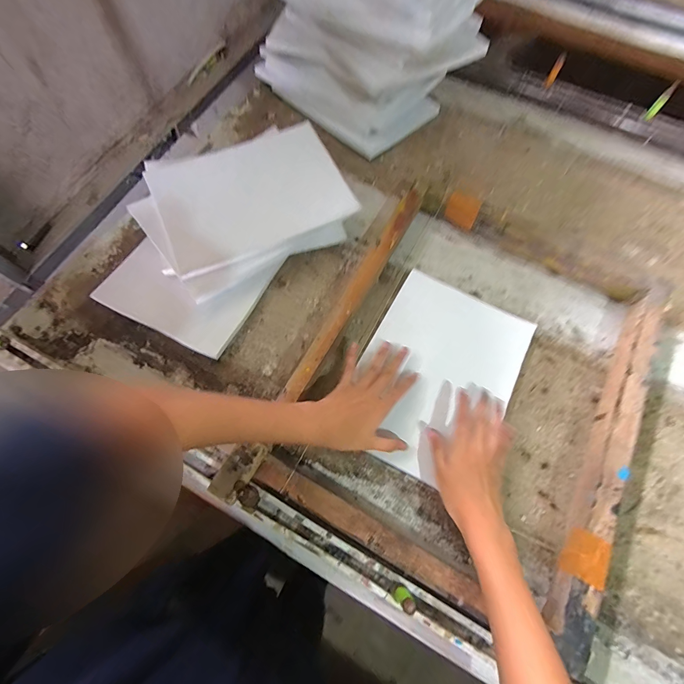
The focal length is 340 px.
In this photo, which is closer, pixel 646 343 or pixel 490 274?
pixel 646 343

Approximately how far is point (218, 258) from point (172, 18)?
0.927 metres

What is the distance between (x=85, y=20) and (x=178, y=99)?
238 mm

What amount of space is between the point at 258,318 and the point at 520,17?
3.203ft

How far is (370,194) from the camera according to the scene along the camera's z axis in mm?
601

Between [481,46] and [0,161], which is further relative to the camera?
[0,161]

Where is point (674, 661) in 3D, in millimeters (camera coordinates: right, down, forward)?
(358, 344, 367)

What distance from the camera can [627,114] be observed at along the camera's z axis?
0.639 meters

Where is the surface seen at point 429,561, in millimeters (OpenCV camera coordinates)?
(91, 228, 355)

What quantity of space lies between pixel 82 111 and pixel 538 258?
994 mm

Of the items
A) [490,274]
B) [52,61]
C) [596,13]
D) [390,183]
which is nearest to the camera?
[490,274]

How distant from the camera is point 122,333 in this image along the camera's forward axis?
1.585 feet

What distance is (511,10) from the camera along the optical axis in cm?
81.3

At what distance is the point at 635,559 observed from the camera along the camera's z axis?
0.401 m

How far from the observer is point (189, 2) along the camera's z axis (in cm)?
91.5

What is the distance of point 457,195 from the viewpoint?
0.530 meters

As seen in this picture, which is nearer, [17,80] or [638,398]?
[638,398]

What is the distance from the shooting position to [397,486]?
42.5 cm

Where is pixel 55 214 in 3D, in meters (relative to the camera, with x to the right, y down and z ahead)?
(-0.660, -0.295, 0.785)

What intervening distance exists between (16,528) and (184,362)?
0.484 m

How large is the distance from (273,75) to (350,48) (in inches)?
7.31

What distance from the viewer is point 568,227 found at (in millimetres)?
576

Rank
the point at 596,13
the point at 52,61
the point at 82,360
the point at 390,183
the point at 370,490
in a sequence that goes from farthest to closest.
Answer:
the point at 596,13, the point at 52,61, the point at 390,183, the point at 82,360, the point at 370,490
